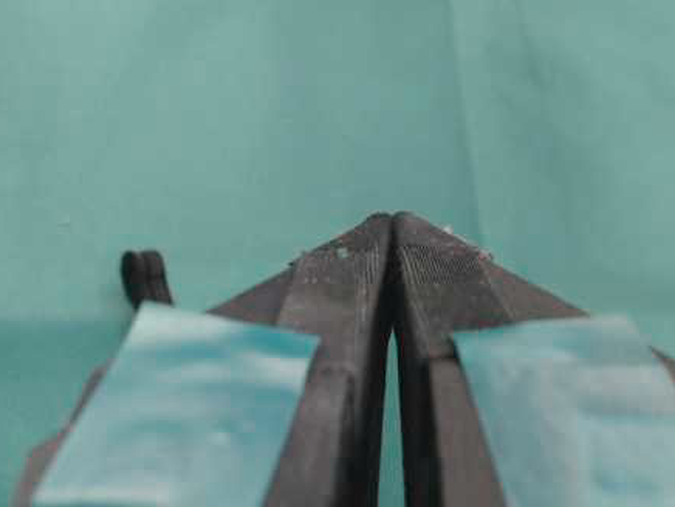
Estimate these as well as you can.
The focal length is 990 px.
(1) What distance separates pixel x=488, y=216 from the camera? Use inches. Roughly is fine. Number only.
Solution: 16
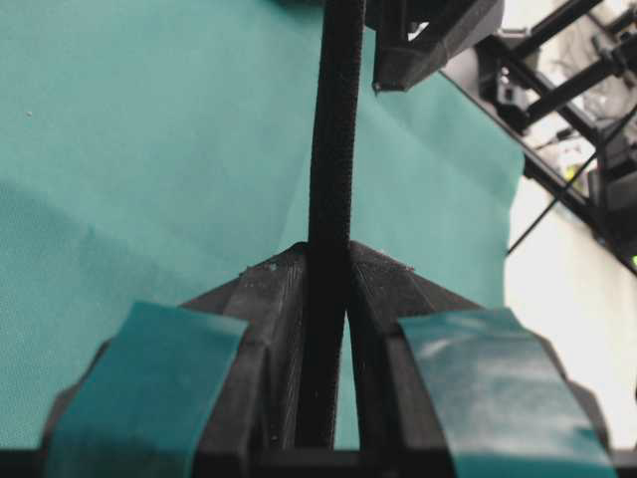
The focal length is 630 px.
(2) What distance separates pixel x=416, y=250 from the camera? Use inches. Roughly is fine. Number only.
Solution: 21
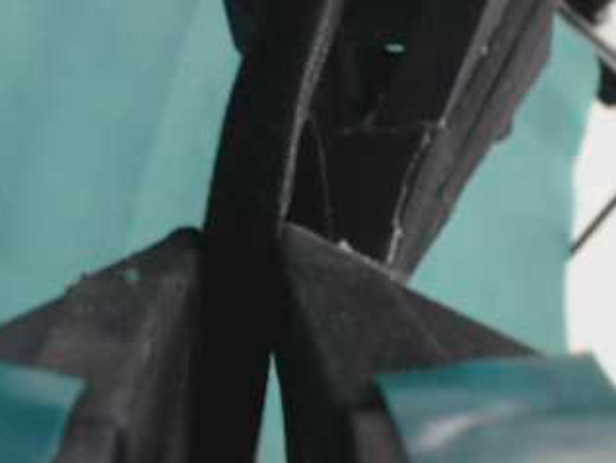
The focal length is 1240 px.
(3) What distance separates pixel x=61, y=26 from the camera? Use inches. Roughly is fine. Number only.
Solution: 18
